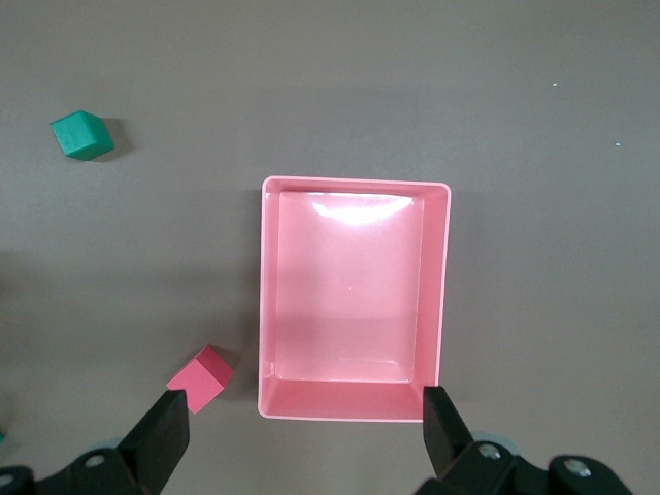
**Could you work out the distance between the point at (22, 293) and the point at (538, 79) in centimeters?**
85.3

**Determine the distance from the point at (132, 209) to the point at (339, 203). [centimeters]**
31.5

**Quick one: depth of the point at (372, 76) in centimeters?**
58.8

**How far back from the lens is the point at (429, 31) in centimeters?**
58.2

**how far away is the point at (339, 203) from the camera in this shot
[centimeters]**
60.4

